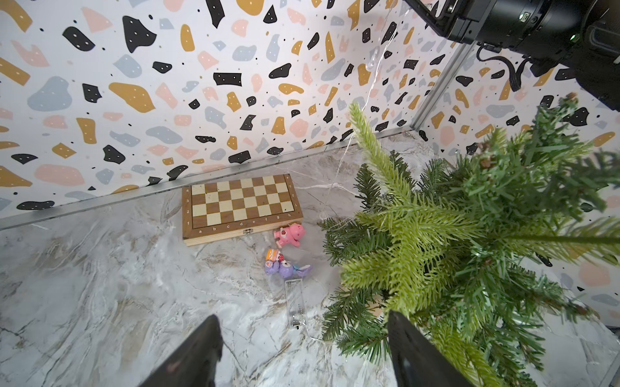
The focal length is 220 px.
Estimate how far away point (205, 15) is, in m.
0.32
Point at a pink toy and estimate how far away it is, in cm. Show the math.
Location: (289, 234)
Opposite edges: (274, 236), (304, 234)
Apparent size = sqrt((304 - 274)^2 + (236 - 234)^2) = 30 px
Actual size ≈ 6.4 cm
Depth = focal length * actual size / apparent size = 220 * 6.4 / 30 = 46.9 cm
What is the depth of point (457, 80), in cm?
67.5
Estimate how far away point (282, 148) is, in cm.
61.0
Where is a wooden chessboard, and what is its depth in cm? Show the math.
Location: (231, 208)
Opposite edges: (182, 217), (296, 194)
Apparent size = sqrt((296 - 182)^2 + (217 - 194)^2) = 116 px
Actual size ≈ 23.5 cm
Depth = focal length * actual size / apparent size = 220 * 23.5 / 116 = 44.6 cm
